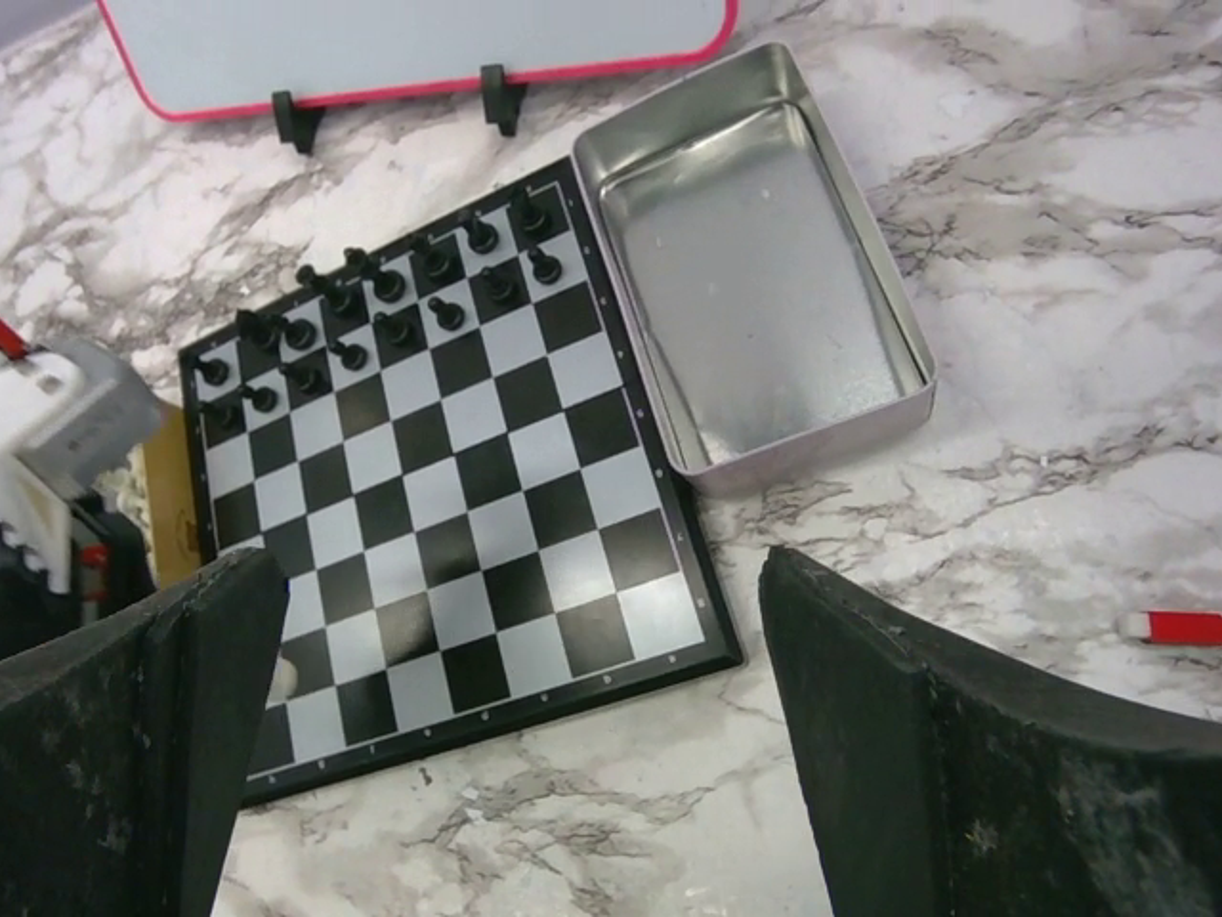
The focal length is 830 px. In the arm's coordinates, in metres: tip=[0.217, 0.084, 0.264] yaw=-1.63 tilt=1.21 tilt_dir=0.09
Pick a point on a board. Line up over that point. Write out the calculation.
Board: at (455, 488)
Where the gripper would land: (745, 657)
Error right in the image ≈ -0.139 m
Error up in the image ≈ 0.090 m
Image right, in the arm's axes = (cos(yaw), sin(yaw)) = (cos(-1.63), sin(-1.63)) = (-0.059, -0.998)
Image up, in the arm's axes = (-sin(yaw), cos(yaw)) = (0.998, -0.059)
Move = error right · image right + error up · image up = -0.139 · (-0.059, -0.998) + 0.090 · (0.998, -0.059) = (0.098, 0.133) m
Goal = tip + move = (0.217, 0.084) + (0.098, 0.133) = (0.315, 0.217) m
Distance to move = √(0.098² + 0.133²) = 0.165 m
Lined up to begin with (within 0.02 m)? 0.165 ≥ 0.02, so no
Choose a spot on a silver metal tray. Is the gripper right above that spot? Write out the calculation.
Silver metal tray: at (787, 363)
Where the gripper would land: (745, 657)
Error right in the image ≈ 0.030 m
Error up in the image ≈ 0.135 m
Image right, in the arm's axes = (cos(yaw), sin(yaw)) = (cos(-1.63), sin(-1.63)) = (-0.059, -0.998)
Image up, in the arm's axes = (-sin(yaw), cos(yaw)) = (0.998, -0.059)
Move = error right · image right + error up · image up = 0.030 · (-0.059, -0.998) + 0.135 · (0.998, -0.059) = (0.133, -0.038) m
Goal = tip + move = (0.217, 0.084) + (0.133, -0.038) = (0.350, 0.046) m
Distance to move = √(0.133² + (-0.038)²) = 0.138 m
Lined up (within 0.02 m)? 0.138 ≥ 0.02, so no
